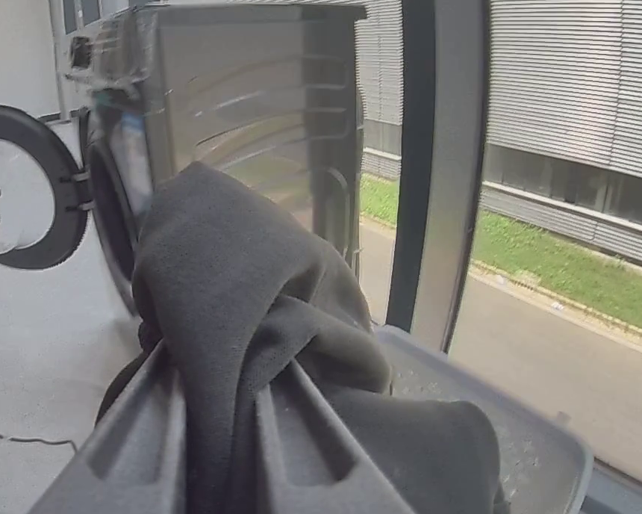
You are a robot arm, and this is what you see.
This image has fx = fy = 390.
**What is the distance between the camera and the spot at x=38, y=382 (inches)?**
around 33.7in

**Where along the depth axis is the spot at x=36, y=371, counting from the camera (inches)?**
around 34.8in

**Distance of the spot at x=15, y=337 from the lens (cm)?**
around 96.2cm

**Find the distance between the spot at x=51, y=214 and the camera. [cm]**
around 82.2cm

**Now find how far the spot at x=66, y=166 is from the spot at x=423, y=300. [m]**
around 0.821m

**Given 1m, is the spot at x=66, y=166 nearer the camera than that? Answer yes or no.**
yes

